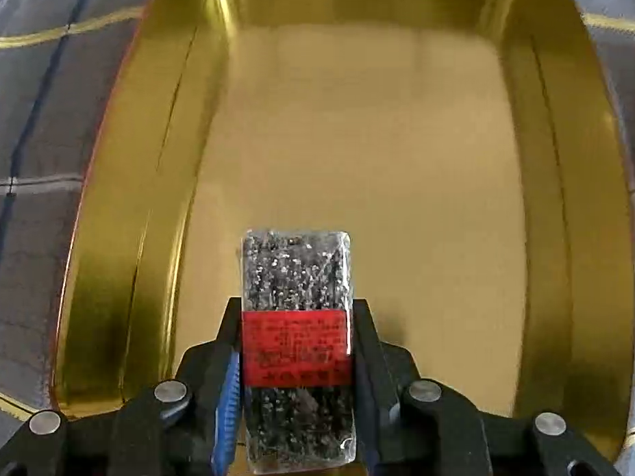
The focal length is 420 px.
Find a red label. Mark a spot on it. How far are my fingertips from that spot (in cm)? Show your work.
Where the fingertips would meet: pixel (298, 314), depth ≈ 13.1 cm
Red label: pixel (291, 348), depth ≈ 9.5 cm
Ahead = object depth − fingertip depth = 9.5 − 13.1 = -3.6 cm
Right of the fingertips ≈ -0.2 cm
Down from the fingertips ≈ -0.1 cm
Straight-line distance = √(ahead² + right² + down²) = √((-3.6)² + (-0.2)² + (-0.1)²) = 3.6 cm
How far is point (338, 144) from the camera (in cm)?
17.4
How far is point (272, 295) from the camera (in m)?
0.10
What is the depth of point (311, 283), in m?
0.10
